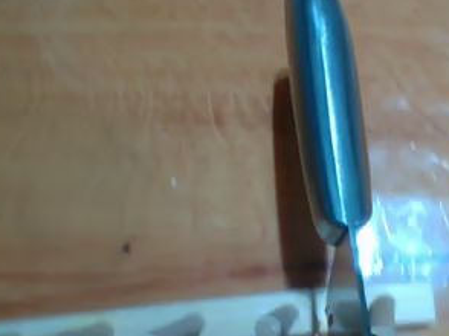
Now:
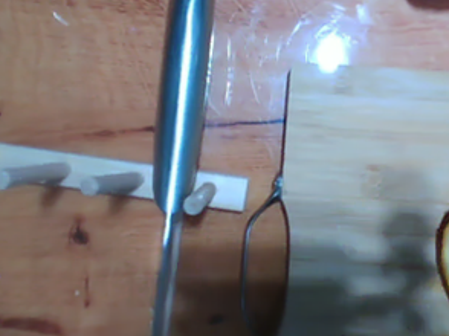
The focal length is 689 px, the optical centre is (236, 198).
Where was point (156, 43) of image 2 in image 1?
hidden
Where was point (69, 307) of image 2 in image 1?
out of view
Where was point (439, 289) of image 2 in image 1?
out of view
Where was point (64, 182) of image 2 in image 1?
out of view
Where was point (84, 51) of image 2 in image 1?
[234, 175]
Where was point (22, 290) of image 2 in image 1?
out of view
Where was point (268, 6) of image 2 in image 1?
out of view
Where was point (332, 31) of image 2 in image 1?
out of view
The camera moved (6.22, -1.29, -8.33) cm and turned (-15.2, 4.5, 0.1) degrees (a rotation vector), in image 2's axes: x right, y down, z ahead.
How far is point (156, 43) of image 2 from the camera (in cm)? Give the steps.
Match in image 1: hidden, so can't triangulate
Depth ≈ 40.8 cm
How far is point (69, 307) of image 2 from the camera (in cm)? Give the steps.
Match in image 1: out of view, so can't triangulate
Depth ≈ 41.9 cm
